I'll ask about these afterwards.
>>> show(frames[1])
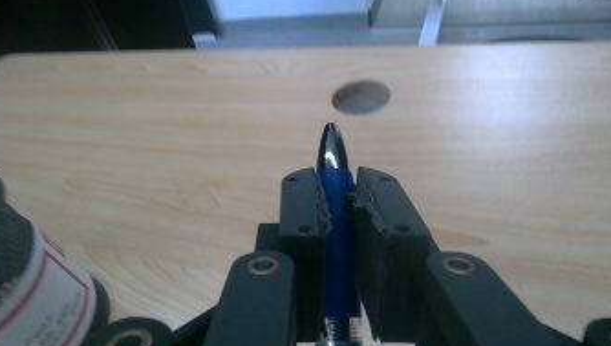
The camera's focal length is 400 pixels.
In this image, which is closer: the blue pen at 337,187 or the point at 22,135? the blue pen at 337,187
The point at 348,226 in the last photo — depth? about 9.9 centimeters
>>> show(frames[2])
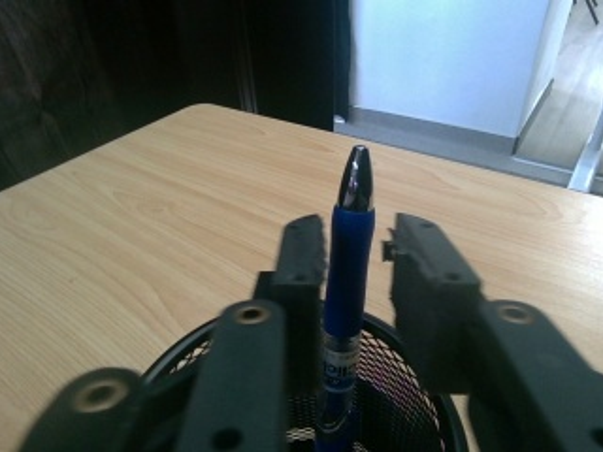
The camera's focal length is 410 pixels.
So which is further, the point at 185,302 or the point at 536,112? the point at 536,112
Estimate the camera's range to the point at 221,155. about 43.8 centimeters
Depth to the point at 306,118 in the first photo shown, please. about 33.3 centimeters
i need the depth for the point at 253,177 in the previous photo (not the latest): about 29.4 centimeters
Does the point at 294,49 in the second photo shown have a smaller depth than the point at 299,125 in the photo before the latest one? no
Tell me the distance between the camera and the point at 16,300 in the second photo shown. about 29.0 centimeters
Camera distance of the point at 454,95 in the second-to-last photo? about 31.7 centimeters
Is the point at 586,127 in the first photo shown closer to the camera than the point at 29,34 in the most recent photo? yes
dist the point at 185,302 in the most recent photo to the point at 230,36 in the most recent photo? about 135.8 centimeters
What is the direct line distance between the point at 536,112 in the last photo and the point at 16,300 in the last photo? about 211.7 centimeters
